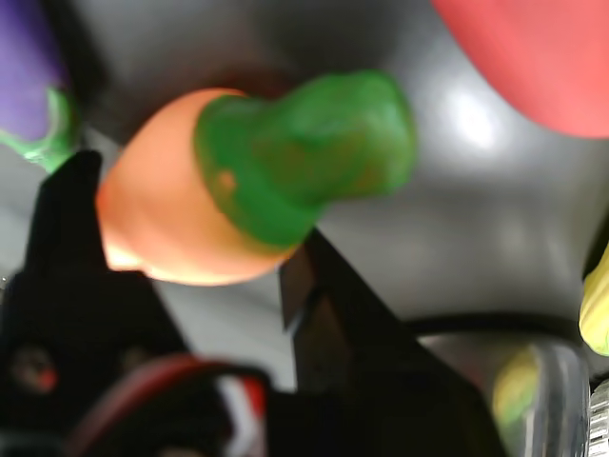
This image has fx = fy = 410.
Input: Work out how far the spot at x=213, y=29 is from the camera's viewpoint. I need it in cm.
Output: Somewhere near 8.8 cm.
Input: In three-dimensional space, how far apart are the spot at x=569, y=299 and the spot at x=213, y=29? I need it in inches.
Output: About 7.5 in.
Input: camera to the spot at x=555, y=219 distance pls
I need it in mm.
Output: Approximately 121 mm.
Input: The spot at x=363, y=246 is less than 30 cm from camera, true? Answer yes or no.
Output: yes
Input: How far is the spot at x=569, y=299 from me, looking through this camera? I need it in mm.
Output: The spot at x=569, y=299 sits about 161 mm away.
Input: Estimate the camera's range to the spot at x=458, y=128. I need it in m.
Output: Roughly 0.101 m.
